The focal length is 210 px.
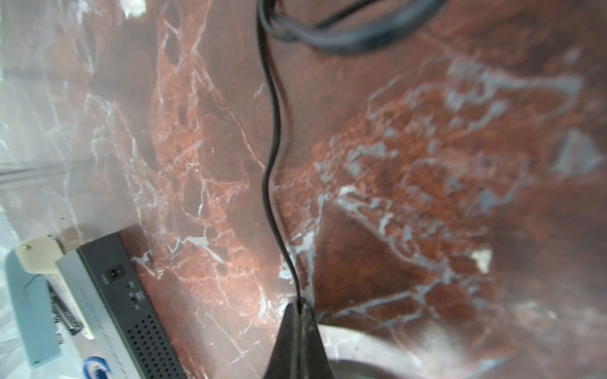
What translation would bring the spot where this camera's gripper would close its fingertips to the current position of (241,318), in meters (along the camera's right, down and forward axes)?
(-0.031, 0.019, 0.030)

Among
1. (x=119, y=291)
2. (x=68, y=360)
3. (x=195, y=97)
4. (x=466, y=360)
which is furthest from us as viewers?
(x=68, y=360)

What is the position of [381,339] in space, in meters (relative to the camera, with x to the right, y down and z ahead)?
(0.033, 0.053, 0.081)

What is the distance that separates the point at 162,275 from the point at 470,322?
18.1 centimetres

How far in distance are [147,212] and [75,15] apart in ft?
0.371

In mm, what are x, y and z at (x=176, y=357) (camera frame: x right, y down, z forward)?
(-106, 139, 189)

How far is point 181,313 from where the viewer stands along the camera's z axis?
161mm

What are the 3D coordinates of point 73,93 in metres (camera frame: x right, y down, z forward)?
(-0.157, -0.065, 0.150)

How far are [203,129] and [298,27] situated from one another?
0.187ft

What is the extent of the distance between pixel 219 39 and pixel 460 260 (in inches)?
4.18

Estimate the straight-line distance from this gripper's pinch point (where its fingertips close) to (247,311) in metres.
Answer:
0.038

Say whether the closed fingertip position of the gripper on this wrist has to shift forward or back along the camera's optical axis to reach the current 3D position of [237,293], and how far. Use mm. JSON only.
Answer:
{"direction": "forward", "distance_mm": 25}

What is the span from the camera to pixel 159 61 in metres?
0.099

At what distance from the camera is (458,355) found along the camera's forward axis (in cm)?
6.9

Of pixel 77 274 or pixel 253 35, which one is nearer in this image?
pixel 253 35

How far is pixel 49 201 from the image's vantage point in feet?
0.847

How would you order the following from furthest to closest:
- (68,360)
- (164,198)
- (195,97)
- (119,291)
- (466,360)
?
(68,360)
(119,291)
(164,198)
(195,97)
(466,360)

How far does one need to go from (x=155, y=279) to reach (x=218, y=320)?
69 millimetres

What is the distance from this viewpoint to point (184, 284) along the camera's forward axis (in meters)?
0.147

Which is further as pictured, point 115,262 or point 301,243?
point 115,262

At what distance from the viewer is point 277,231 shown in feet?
0.300

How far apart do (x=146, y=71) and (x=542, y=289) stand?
166 mm

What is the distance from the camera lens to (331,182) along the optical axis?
2.90 inches

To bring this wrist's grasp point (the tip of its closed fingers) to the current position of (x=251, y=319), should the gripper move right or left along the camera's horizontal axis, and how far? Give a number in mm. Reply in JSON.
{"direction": "left", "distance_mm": 24}

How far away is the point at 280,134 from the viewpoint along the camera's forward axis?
7.8 cm

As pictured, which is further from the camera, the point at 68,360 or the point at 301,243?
the point at 68,360

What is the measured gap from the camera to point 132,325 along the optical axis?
171 mm
